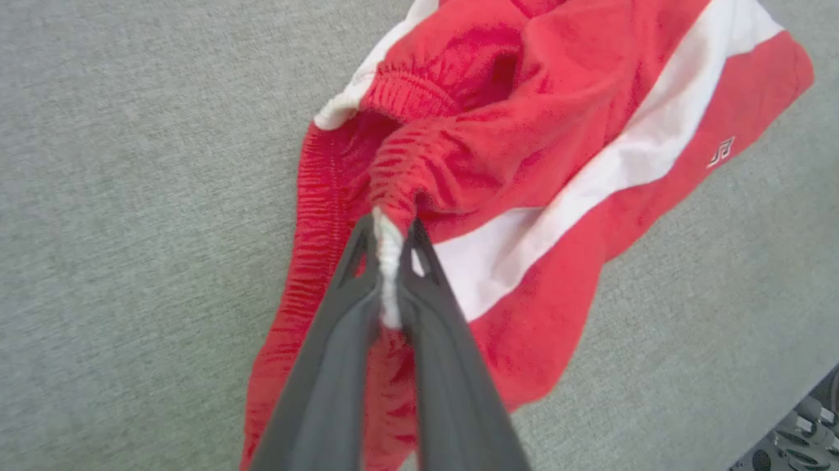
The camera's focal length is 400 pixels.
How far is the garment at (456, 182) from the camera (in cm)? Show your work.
True span ~ 11.3 cm
Edge pixels: (346, 88), (592, 297)
Span in the image = sqrt((592 - 346)**2 + (297 - 88)**2) = 323 px
Distance = focal length * true span / span in the image = 400 * 11.3 / 323 = 14.0 cm
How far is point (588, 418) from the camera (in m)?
0.17
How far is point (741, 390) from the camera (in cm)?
18.2
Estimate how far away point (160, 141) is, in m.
0.15
